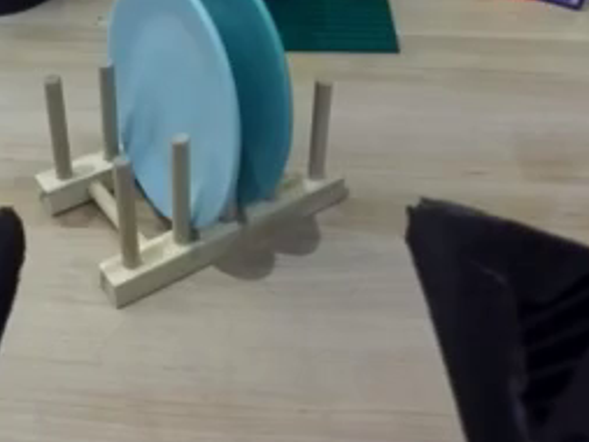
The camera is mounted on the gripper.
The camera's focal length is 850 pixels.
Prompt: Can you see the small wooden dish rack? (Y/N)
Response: Y

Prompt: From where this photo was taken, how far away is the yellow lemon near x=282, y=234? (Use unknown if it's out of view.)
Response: unknown

